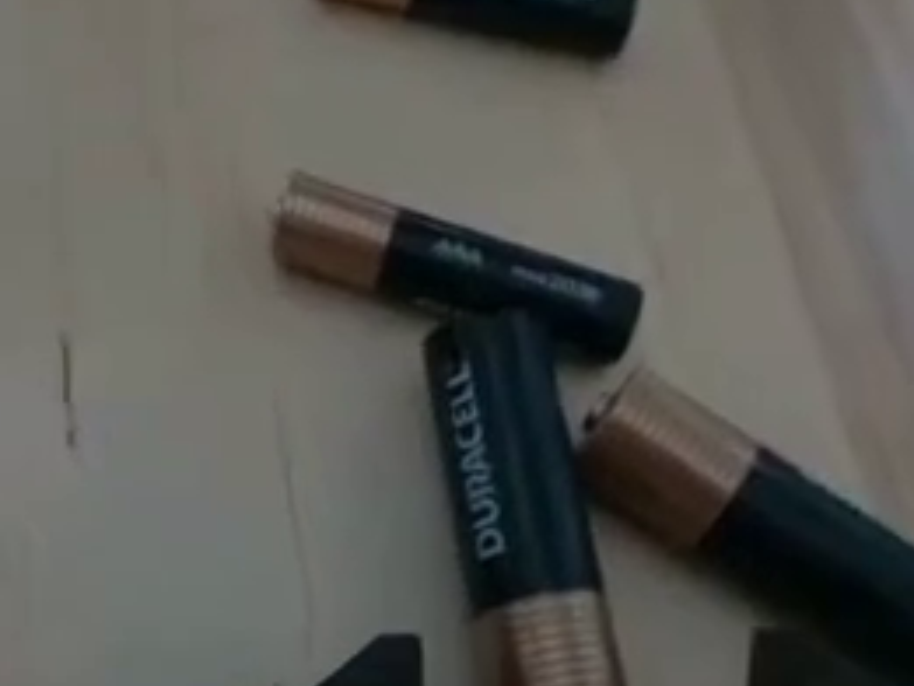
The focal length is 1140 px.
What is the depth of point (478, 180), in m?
0.143
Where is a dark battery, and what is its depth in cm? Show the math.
Location: (548, 649)
Endpoints: (459, 561), (589, 532)
Span in the image = √((589 − 459)² + (561 − 532)²) = 133 px
Actual span ≈ 1.3 cm
Depth = focal length × actual span ÷ span in the image = 1140 × 1.3 ÷ 133 = 11.1 cm
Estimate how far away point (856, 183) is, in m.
0.155
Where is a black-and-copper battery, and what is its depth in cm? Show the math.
Location: (677, 470)
Endpoints: (759, 588), (822, 491)
Span in the image = √((822 − 759)² + (588 − 491)²) = 116 px
Actual span ≈ 1.2 cm
Depth = focal length × actual span ÷ span in the image = 1140 × 1.2 ÷ 116 = 11.8 cm
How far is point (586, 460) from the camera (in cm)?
12.4
